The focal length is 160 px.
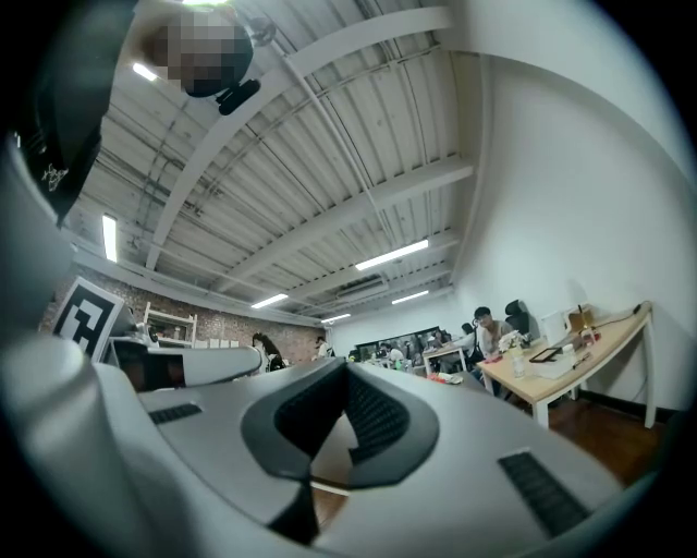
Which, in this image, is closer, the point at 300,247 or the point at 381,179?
the point at 381,179

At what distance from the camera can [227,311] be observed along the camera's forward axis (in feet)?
12.160

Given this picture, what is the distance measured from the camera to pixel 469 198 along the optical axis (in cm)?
202.8

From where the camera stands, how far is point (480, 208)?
6.614 ft

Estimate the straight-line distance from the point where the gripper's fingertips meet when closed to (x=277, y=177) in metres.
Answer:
2.194

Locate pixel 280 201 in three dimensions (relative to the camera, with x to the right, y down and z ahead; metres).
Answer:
(-0.930, -1.030, 2.010)

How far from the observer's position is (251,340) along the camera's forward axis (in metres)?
4.118

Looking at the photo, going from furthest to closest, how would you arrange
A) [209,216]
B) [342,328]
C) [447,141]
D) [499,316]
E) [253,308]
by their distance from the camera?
[342,328] → [253,308] → [499,316] → [209,216] → [447,141]

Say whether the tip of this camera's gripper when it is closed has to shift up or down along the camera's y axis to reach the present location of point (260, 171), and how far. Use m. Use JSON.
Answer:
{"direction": "up", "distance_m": 1.280}

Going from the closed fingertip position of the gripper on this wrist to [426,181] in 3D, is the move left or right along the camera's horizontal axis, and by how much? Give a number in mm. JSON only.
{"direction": "right", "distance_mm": 935}

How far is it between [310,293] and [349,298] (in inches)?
47.62

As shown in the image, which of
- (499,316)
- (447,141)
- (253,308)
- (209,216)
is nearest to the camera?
(447,141)

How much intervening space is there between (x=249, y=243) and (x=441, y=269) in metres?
4.921

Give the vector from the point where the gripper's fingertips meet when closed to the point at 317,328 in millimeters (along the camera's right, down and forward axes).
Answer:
(-1207, 1903, 5943)

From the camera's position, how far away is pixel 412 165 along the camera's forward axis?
1814mm

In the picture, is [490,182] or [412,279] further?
[412,279]

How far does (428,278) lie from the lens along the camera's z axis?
4.662 m

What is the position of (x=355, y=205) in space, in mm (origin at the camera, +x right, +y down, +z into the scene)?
(83, -953, 2073)

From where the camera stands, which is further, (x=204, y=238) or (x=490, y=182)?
(x=204, y=238)

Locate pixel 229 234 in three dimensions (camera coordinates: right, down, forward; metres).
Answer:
(-1.979, -0.701, 2.318)

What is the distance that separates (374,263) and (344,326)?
3940mm

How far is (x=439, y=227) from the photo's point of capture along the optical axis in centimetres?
307.0

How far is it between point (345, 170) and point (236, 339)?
4617 millimetres

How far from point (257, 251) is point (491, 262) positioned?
4.159 meters

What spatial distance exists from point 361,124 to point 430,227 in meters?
2.330

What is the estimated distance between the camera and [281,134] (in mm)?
1282

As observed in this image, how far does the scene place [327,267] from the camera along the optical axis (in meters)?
3.797
